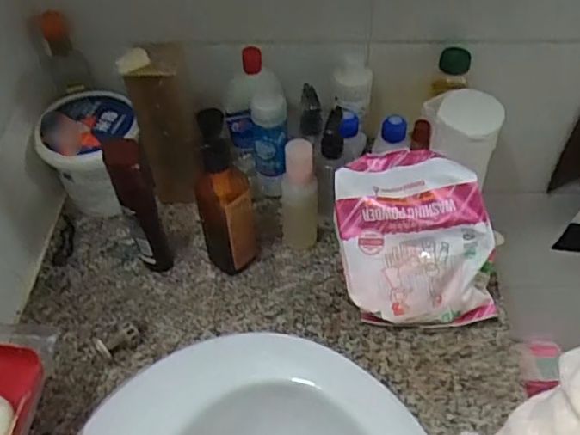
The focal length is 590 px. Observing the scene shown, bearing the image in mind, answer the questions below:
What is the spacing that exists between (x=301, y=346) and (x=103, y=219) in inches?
14.21

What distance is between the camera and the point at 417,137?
0.880 meters

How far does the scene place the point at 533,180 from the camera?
1.305 m

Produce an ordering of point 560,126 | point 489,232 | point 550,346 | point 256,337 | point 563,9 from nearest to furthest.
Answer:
point 489,232
point 256,337
point 563,9
point 560,126
point 550,346

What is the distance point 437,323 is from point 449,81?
1.284ft

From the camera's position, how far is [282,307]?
2.483 feet

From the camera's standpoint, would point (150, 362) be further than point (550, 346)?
No

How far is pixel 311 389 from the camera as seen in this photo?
0.677 metres

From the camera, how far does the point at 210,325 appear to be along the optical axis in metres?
0.740

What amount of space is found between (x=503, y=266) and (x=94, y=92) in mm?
834

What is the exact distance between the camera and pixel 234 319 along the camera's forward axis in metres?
0.743

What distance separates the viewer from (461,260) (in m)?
0.671

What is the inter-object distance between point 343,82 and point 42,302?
1.645ft

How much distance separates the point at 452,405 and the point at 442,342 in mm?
80

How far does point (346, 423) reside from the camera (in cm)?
66.0

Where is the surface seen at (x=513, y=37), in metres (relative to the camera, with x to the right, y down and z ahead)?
(0.315, -0.254, 0.831)

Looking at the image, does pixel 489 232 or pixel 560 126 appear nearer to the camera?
pixel 489 232

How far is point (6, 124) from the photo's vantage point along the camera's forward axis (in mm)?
747

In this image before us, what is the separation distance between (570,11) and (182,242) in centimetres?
62.2

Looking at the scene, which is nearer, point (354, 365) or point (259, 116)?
point (354, 365)

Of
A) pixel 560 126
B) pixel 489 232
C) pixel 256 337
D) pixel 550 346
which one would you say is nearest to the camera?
pixel 489 232

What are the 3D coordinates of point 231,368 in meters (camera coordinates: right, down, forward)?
(-0.069, 0.180, 0.703)

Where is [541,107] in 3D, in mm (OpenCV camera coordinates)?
(455, -198, 1065)
